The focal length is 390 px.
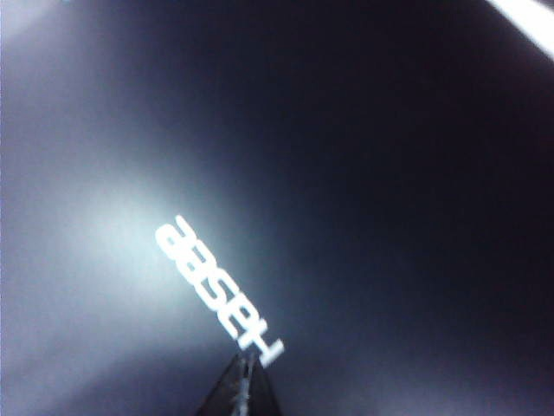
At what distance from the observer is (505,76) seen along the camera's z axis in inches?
6.45

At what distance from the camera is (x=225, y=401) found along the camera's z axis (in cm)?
7.8
